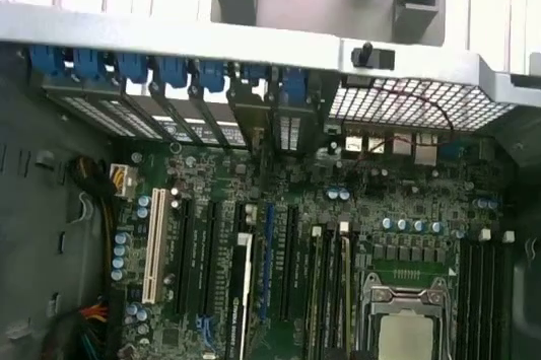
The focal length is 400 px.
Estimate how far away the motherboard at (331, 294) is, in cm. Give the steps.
Real span ≈ 26.3 cm
Endpoints: (124, 296), (457, 294)
Span in pixels = sqrt((457 - 124)^2 + (296 - 294)^2) = 333 px
Depth = focal length * real span / span in pixels = 400 * 26.3 / 333 = 31.6 cm
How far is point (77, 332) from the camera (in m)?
0.251
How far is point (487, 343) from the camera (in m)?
0.327
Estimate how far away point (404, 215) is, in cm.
33.1
